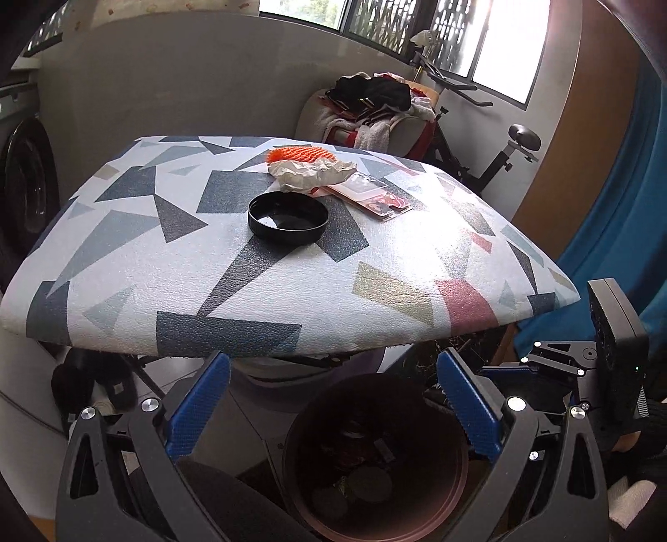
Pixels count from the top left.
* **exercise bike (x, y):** (x=500, y=158)
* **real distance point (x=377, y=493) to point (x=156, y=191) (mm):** 636
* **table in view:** 1.
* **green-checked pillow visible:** 0.
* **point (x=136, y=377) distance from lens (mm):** 523
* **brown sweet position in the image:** Not in view.
